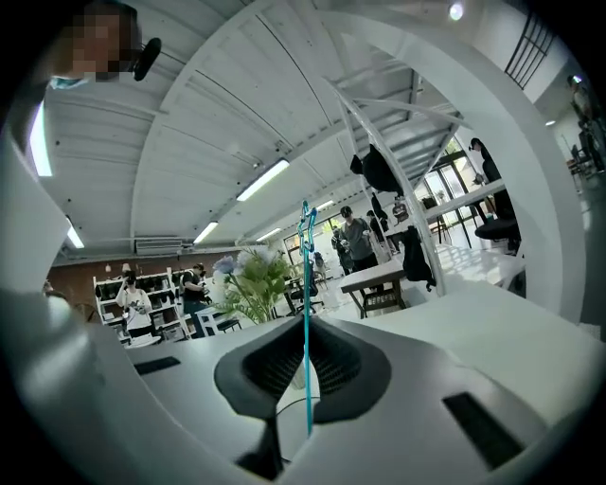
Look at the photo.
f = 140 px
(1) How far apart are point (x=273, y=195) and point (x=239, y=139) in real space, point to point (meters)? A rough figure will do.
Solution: 2.1 m
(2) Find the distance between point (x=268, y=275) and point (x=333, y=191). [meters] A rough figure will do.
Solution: 4.9 m
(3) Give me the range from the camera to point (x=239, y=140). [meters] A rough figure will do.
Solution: 1.8 m
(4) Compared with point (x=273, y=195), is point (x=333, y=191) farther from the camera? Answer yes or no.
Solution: yes
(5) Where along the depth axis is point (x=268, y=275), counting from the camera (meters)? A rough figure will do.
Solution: 0.3 m
